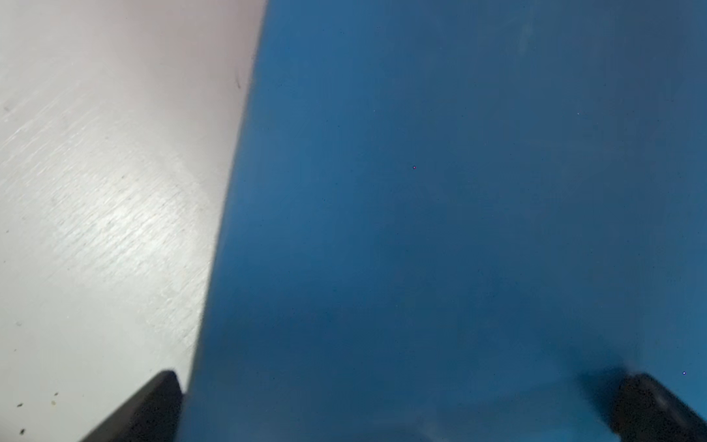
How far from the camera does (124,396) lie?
0.668ft

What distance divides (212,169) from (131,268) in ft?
0.159

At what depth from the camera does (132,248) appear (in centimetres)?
18.4

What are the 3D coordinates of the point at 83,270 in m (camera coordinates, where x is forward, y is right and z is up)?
(0.184, -0.102, -0.016)

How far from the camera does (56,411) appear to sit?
201 millimetres

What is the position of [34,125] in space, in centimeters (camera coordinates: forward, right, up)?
(16.4, -11.2, 3.3)

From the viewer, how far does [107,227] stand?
17.9 cm

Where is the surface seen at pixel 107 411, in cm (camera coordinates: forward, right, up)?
(20.4, -9.9, -7.0)

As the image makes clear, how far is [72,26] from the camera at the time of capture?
0.155 metres

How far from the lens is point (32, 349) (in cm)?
19.1

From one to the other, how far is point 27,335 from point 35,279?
0.022 meters

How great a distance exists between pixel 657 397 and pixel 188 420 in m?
0.090

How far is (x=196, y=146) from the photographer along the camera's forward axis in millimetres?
174

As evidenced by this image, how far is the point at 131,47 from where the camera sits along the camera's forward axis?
159 mm

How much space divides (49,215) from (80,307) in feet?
0.118

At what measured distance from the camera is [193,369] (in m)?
0.096

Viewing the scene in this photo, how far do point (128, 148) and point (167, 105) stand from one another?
2.1 cm
